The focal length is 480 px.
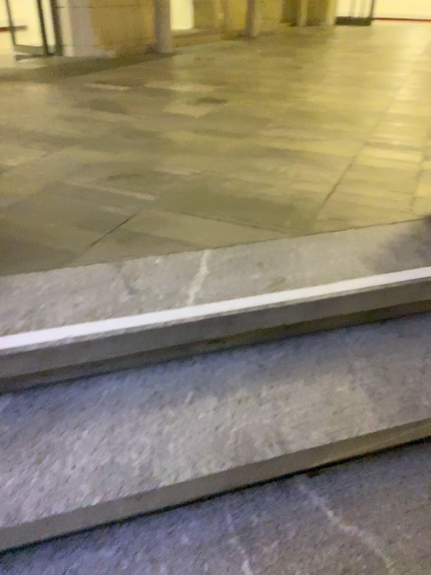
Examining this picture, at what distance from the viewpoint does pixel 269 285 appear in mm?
1341

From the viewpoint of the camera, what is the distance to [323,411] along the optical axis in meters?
1.15

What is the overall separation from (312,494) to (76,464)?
0.54m

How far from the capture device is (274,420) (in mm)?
1120

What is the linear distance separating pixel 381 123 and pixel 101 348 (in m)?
2.62

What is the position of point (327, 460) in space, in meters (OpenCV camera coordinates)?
(0.27, 0.42, 1.13)

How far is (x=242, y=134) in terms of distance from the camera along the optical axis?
2.75 meters

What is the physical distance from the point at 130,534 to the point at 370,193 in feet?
5.05

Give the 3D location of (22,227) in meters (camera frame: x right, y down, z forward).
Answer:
(-0.66, -0.19, 1.65)

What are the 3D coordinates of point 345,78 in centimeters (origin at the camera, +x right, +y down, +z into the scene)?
(125, -194, 459)

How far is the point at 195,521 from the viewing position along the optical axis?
1.07 metres

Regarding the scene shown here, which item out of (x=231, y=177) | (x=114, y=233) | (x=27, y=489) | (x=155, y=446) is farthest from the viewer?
(x=231, y=177)

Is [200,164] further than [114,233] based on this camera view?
Yes

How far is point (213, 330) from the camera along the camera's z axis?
124 cm

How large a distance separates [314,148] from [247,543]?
6.62ft

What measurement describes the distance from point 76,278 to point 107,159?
110cm

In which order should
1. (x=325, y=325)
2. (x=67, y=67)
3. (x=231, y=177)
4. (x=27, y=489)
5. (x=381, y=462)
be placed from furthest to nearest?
(x=67, y=67), (x=231, y=177), (x=325, y=325), (x=381, y=462), (x=27, y=489)

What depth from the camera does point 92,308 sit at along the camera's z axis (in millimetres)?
1237

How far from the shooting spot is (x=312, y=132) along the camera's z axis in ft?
9.27

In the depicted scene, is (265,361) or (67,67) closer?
(265,361)

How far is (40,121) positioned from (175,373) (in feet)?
7.58

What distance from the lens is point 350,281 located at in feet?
4.45

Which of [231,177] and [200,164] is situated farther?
[200,164]
